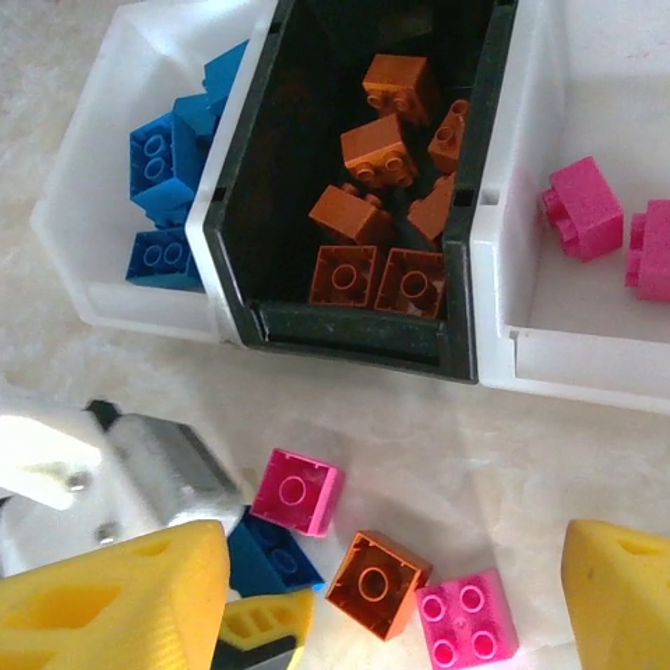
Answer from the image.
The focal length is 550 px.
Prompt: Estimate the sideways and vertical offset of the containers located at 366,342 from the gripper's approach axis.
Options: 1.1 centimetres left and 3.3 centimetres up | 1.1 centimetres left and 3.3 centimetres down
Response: 1.1 centimetres left and 3.3 centimetres down

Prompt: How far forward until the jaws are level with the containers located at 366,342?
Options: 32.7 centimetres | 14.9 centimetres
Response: 14.9 centimetres

